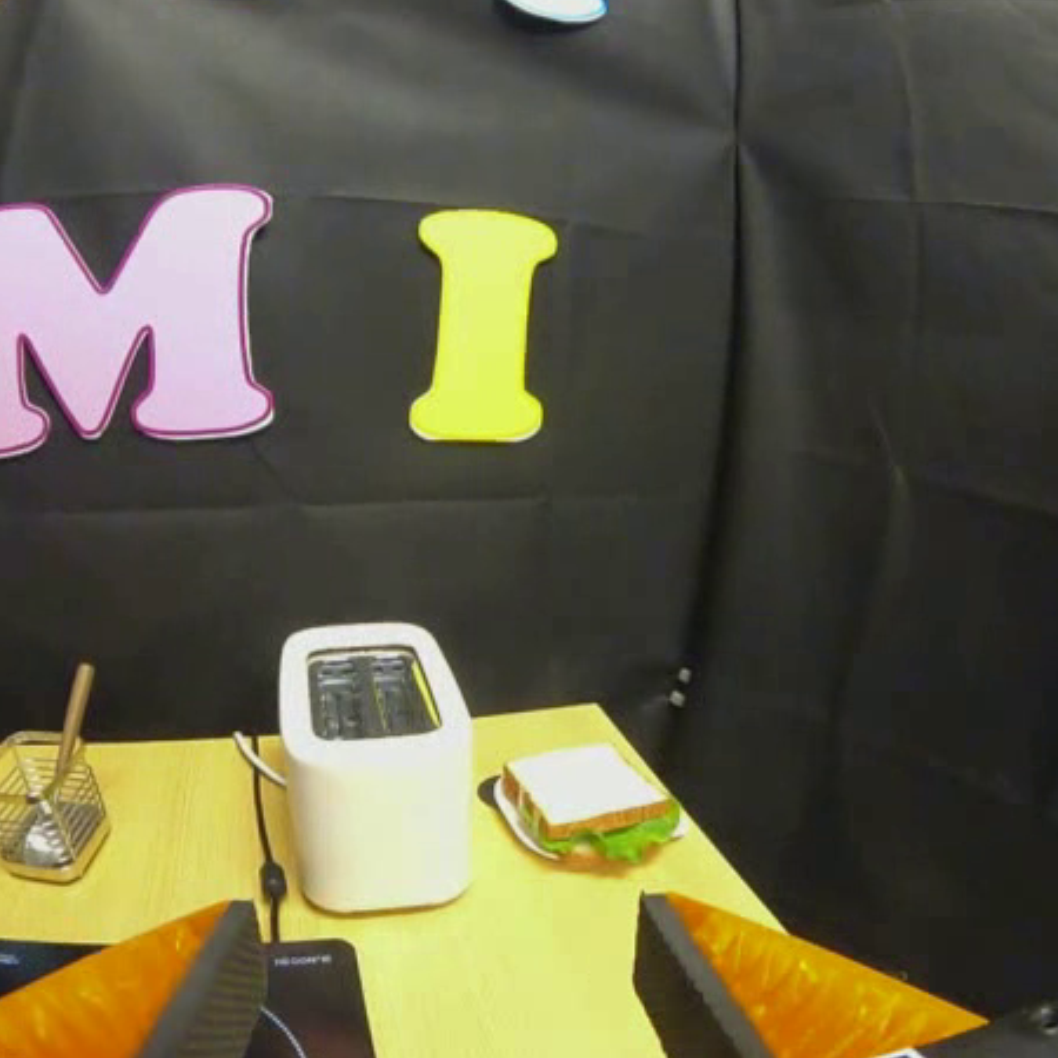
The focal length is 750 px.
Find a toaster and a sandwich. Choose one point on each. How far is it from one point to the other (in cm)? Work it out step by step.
Toaster: at (372, 697), depth ≈ 53.5 cm
Sandwich: at (581, 798), depth ≈ 55.6 cm
Difference across the image ≈ 18.6 cm
Depth difference = 55.6 - 53.5 = 2.1 cm
Total distance = √(difference across the image² + depth difference²) = √(18.6² + 2.1²) = 18.7 cm
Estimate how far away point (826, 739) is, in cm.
87.5
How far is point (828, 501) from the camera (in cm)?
85.7
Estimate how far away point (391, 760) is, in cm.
44.6
